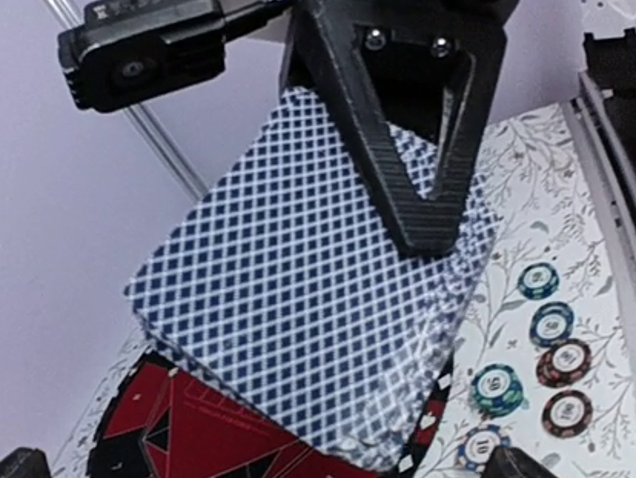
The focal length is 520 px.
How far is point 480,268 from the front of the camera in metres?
0.144

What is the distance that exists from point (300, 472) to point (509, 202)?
1.236 feet

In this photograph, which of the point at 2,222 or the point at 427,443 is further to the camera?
the point at 2,222

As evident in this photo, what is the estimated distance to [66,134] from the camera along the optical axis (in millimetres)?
794

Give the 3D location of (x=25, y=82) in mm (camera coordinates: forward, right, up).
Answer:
(738, -476, 257)

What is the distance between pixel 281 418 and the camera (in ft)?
0.363

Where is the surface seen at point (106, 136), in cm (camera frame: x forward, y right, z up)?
(87.1, -37.6, 18.4)

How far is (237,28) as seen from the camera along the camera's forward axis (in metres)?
0.166

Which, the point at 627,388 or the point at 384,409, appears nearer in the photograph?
the point at 384,409

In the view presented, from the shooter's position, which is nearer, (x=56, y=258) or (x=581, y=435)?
(x=581, y=435)

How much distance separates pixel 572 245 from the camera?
1.598ft

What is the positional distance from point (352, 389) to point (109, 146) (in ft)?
2.852

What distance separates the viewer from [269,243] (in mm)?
126

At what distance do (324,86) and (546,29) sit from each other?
0.685 meters

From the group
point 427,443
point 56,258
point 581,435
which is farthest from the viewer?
point 56,258

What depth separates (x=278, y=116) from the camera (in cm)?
14.4

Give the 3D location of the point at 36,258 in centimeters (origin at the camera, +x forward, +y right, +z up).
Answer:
(69.6, -41.5, -3.3)

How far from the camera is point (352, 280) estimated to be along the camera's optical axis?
0.130m

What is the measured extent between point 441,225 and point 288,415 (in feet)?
0.206

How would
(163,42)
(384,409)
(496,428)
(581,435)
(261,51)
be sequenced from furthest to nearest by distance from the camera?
(261,51) > (496,428) > (581,435) > (163,42) > (384,409)

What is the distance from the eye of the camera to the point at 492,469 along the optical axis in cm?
9.5

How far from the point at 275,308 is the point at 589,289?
0.410 m
